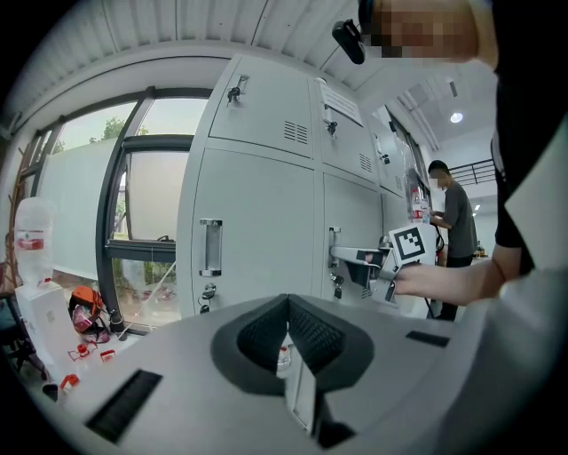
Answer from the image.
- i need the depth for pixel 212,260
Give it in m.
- 0.228 m
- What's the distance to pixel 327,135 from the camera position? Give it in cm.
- 36.2 cm
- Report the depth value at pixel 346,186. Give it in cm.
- 37.2 cm
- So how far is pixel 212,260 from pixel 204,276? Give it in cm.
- 3.5 cm
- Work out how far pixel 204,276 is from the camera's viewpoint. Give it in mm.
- 220 mm
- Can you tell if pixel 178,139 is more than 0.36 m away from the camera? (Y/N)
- Y
